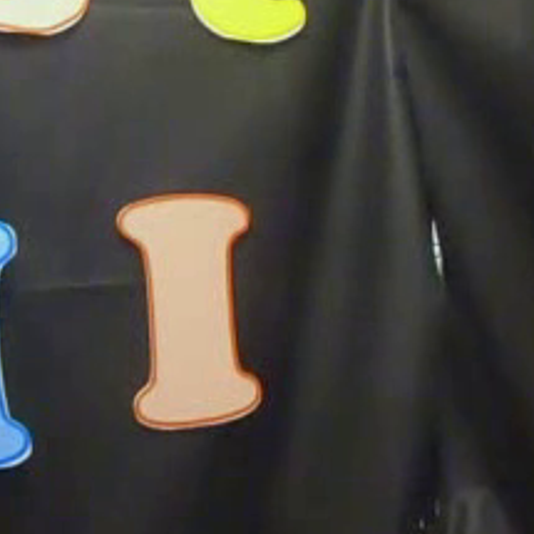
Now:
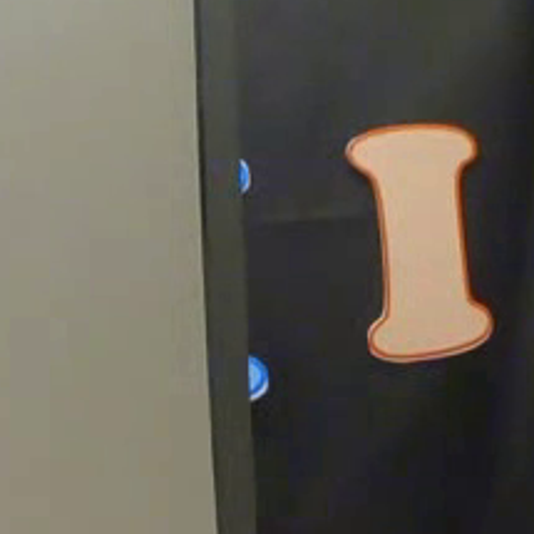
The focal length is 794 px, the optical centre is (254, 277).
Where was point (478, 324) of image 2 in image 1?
[246, 393]
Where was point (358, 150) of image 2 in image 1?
[129, 218]
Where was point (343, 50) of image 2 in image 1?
[121, 117]
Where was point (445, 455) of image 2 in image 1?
[214, 520]
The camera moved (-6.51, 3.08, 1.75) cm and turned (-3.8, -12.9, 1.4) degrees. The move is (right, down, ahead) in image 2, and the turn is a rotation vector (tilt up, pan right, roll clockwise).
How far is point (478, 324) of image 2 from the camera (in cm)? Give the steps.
Same point in image 1: (246, 393)
Lens distortion: too large to triangulate
Depth by eye ≈ 97.6 cm
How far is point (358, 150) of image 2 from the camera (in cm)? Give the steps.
Same point in image 1: (129, 218)
Lens distortion: too large to triangulate
Depth by eye ≈ 95.4 cm
